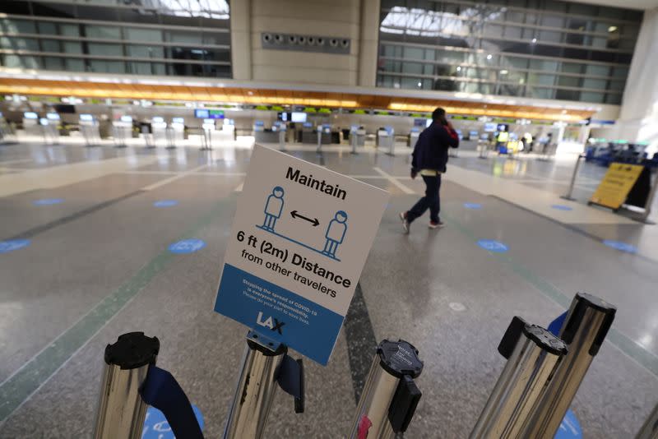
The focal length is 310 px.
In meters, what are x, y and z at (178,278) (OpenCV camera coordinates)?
(-1.24, 0.49, 2.56)

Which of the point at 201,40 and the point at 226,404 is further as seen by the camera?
the point at 201,40

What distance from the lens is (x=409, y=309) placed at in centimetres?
226

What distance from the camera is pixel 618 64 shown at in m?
21.8

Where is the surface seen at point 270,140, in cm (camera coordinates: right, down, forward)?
(-330, -446, 1738)

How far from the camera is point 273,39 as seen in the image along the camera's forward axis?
18203 mm

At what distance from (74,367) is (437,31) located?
2478 cm

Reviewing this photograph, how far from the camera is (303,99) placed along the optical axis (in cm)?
1955

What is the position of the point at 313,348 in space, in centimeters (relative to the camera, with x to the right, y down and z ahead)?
(-3, 28, 68)

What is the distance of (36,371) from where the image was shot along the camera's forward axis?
1.59 metres

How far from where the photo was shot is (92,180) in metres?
6.21

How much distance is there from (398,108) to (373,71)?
287 centimetres

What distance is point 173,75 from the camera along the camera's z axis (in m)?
19.1

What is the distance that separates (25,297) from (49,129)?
58.1 feet

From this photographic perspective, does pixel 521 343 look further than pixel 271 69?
No

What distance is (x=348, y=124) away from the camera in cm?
2062

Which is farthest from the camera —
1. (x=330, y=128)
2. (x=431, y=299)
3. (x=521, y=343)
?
(x=330, y=128)

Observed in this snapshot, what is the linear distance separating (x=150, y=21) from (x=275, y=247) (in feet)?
81.0

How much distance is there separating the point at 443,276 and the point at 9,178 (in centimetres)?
811

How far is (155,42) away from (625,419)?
2460 centimetres

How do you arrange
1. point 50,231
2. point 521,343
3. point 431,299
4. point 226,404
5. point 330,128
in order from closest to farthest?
point 521,343
point 226,404
point 431,299
point 50,231
point 330,128

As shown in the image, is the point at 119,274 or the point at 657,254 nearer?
the point at 119,274

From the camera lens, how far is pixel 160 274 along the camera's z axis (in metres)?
2.62
